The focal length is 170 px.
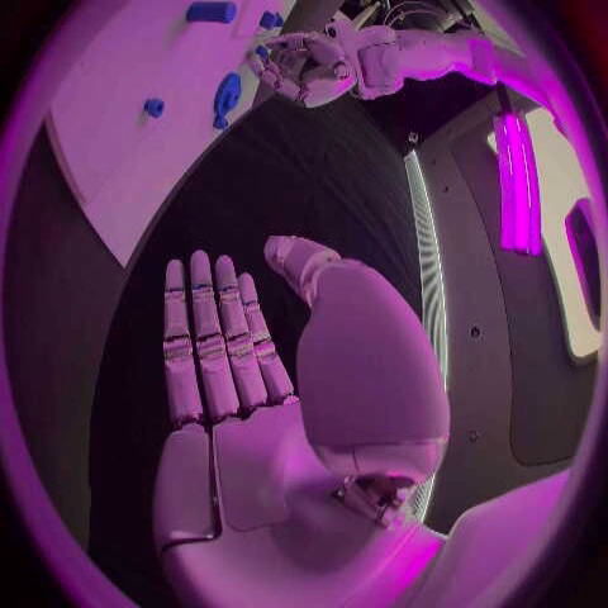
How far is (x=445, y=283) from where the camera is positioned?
1.457 metres

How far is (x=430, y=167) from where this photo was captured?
1.695m

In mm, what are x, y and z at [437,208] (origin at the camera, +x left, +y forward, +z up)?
(-1759, 1605, 972)

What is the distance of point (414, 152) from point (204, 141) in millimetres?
3155

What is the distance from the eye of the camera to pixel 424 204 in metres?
1.775

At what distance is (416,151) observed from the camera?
190.5 cm

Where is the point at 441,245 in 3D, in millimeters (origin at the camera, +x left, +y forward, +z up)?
(-1674, 1541, 552)

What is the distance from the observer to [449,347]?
1.309m

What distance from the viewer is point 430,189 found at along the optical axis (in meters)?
1.705

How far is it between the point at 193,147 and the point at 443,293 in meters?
2.164

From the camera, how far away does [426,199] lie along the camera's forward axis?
69.09 inches

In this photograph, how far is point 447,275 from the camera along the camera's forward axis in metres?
1.442

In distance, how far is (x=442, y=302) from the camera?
1458mm

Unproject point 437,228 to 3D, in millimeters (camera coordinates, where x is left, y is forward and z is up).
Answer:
(-1698, 1599, 738)
